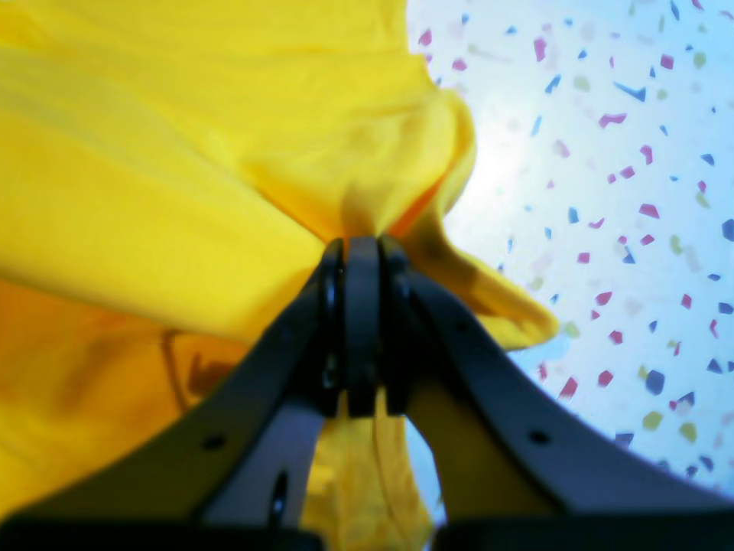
Guess how far the spot at <598, 405> is from the lens. Answer in cm. Just the number. 23.6
Guess how far the spot at <657, 49> is from the lens. Answer in cm. Just the number. 26.5
Guess how far the spot at <481, 466> is from the lens. Answer in cm. Just the number. 6.3
Guess how far the spot at <659, 434> is from the lens. Answer in cm. Just the number. 24.0
